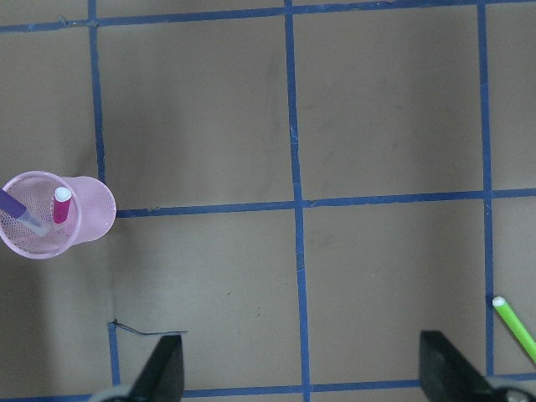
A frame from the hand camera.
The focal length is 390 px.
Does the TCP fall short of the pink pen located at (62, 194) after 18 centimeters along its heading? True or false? true
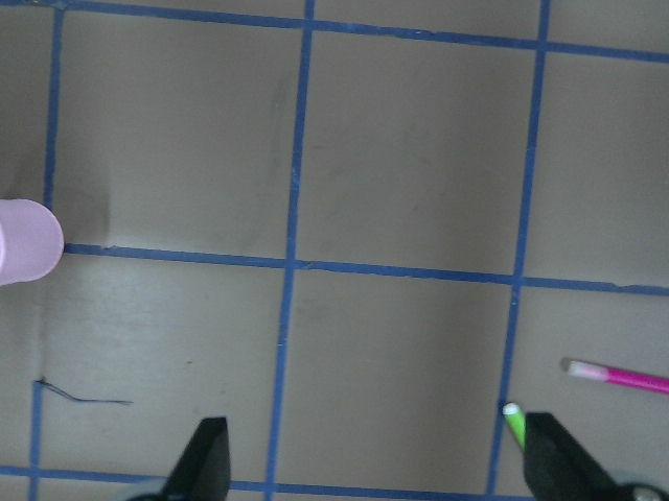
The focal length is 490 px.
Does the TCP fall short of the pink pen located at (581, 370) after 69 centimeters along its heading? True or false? false
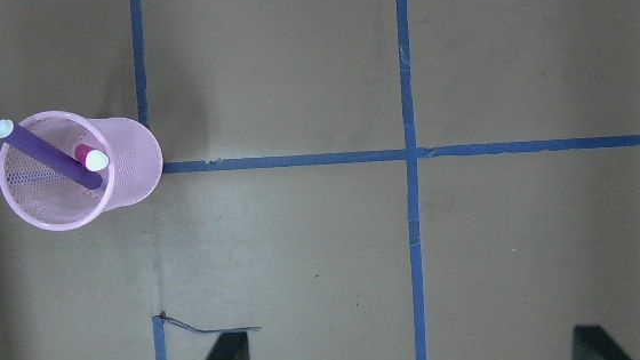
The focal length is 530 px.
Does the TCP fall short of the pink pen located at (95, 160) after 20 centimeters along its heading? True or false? true
